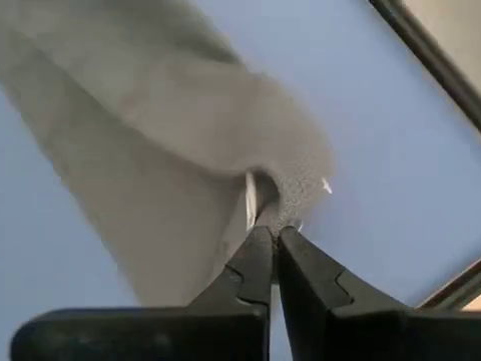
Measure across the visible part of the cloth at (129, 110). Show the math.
True size ≈ 26.9 cm
Edges: (52, 161), (228, 47)
Size in pixels = sqrt((228 - 52)^2 + (161 - 47)^2) = 210 px
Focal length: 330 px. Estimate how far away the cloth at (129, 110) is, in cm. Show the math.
Depth = focal length * true size / size in pixels = 330 * 26.9 / 210 = 42.3 cm
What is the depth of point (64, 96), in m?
0.418
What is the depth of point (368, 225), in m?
0.398
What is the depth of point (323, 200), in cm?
40.1
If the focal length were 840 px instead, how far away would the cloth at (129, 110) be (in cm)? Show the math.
Depth = focal length * true size / size in pixels = 840 * 26.9 / 210 = 107.6 cm
